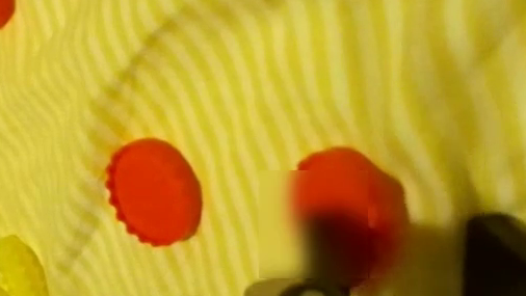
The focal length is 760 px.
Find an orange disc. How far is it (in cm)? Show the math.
Location: (348, 214)
Edge pixels: (325, 150), (381, 274)
Size in the image = sqrt((381 - 325)^2 + (274 - 150)^2) = 136 px
Real size: about 3.1 cm
Distance = focal length * real size / size in the image = 760 * 3.1 / 136 = 17.3 cm
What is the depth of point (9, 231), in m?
0.290
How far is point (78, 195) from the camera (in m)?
0.247
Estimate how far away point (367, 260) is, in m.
0.173
